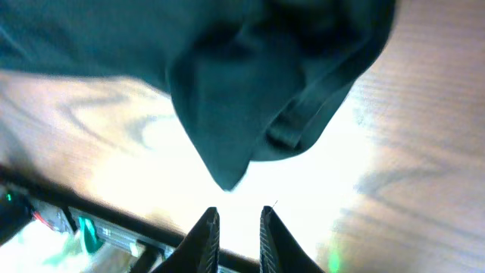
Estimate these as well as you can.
How far does the hand have to reach forward to get level with the dark cloth at 192,56?
4.1 inches
Left or right of the gripper: the dark cloth at 192,56?
left
How far do you have to raise or lower the gripper, in its own frame, to point straight at the dark cloth at 192,56?
up: 2.0 inches
